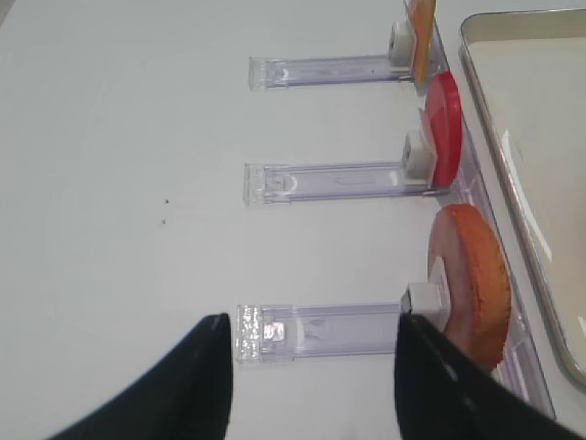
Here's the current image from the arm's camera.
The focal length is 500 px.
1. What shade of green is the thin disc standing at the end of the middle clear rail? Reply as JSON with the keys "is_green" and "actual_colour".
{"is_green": false, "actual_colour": "red"}
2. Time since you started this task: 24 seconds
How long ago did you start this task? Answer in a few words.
24 seconds ago
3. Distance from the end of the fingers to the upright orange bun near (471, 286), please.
14.1 cm
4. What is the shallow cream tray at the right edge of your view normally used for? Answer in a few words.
Holding or carrying things
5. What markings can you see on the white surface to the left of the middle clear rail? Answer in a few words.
Two small dark specks
